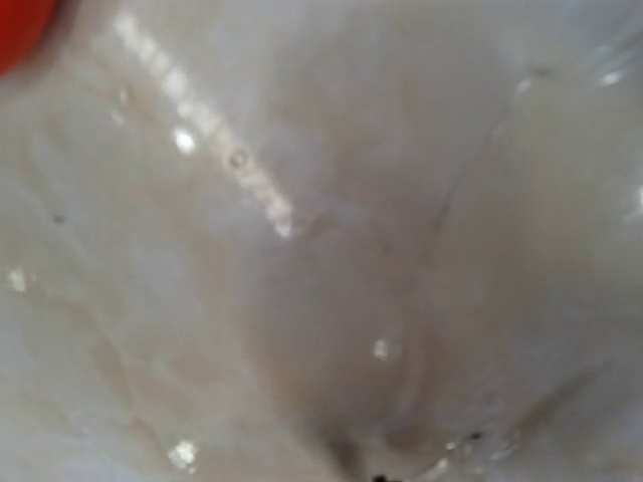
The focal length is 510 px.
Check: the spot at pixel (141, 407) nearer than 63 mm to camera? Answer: No.
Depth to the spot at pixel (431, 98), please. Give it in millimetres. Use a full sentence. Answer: In this image, the depth of the spot at pixel (431, 98) is roughly 74 mm.
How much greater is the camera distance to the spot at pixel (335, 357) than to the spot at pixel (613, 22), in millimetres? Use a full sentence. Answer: The front-to-back separation from the spot at pixel (613, 22) back to the spot at pixel (335, 357) is 32 mm.
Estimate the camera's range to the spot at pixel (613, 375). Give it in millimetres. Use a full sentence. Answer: The depth of the spot at pixel (613, 375) is 87 mm.
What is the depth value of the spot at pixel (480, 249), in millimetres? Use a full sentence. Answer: The distance between the lens and the spot at pixel (480, 249) is 82 mm.
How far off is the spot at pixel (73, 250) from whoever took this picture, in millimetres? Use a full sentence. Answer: In camera coordinates, the spot at pixel (73, 250) has a depth of 98 mm.
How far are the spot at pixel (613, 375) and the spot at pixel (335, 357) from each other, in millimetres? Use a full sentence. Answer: The direct distance between the spot at pixel (613, 375) and the spot at pixel (335, 357) works out to 53 mm.
